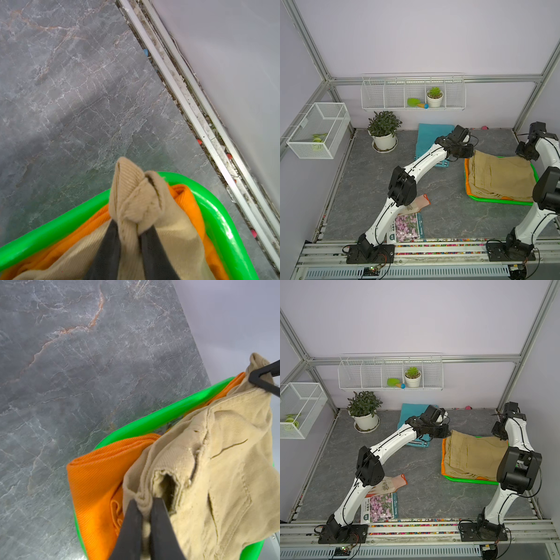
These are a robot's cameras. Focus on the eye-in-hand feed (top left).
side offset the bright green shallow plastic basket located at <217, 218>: Right: 2.6 in
